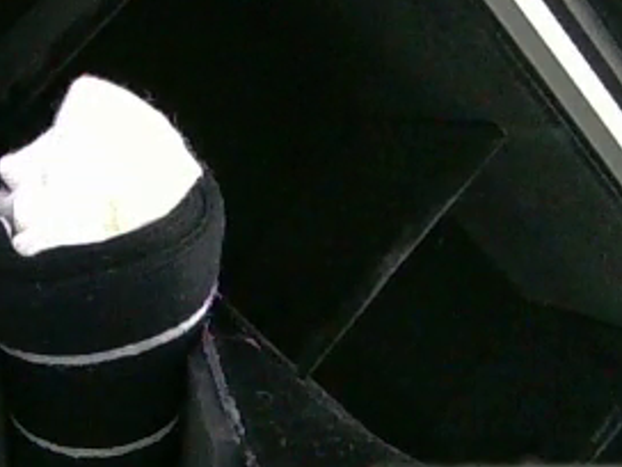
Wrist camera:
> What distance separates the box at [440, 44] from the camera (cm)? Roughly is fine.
Roughly 20 cm.
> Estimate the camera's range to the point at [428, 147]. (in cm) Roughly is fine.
I'd estimate 22 cm.
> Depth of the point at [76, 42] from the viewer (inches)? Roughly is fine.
Maybe 6 in.
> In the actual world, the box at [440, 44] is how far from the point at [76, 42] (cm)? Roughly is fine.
Roughly 8 cm.
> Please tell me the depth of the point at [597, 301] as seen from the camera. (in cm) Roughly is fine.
Estimated at 26 cm.
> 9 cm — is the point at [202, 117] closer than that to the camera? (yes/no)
no
